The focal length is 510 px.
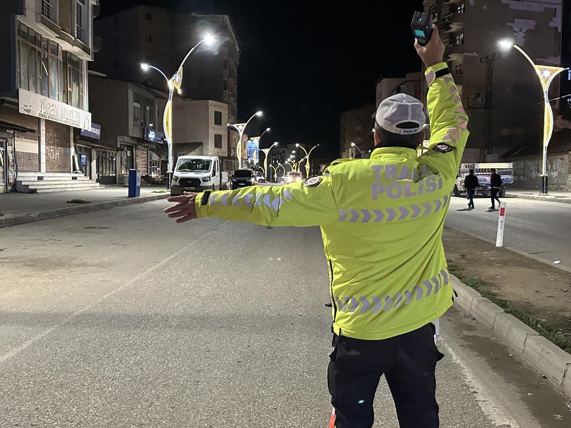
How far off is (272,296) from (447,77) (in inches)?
176

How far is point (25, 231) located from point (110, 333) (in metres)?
9.21

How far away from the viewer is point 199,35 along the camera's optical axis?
78.5m

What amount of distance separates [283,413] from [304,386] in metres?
0.48

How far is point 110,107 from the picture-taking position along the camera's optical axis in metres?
46.3

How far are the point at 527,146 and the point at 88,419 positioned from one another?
5111 centimetres

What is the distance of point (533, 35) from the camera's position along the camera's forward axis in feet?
181

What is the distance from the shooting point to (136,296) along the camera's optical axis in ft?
21.1

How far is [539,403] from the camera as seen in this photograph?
11.7ft

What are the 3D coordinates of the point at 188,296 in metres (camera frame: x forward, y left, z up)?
(6.46, 1.23, -1.04)

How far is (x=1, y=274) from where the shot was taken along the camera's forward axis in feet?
25.2

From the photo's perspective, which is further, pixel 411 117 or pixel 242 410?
pixel 242 410

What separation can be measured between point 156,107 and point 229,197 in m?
56.3

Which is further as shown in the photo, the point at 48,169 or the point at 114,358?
the point at 48,169

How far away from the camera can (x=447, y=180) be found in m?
2.22

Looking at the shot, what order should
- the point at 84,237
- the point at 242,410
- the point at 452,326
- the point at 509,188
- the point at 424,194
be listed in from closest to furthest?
the point at 424,194
the point at 242,410
the point at 452,326
the point at 84,237
the point at 509,188

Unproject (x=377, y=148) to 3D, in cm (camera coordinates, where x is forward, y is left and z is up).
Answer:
(223, -40, 29)

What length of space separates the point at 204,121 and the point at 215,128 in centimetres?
219

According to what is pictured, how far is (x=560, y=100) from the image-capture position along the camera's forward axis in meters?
50.5

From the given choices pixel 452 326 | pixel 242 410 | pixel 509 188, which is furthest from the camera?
pixel 509 188

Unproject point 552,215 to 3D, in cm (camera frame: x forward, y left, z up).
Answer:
(1880, -984, -5)

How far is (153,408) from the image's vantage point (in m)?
3.35

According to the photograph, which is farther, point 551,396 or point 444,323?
point 444,323
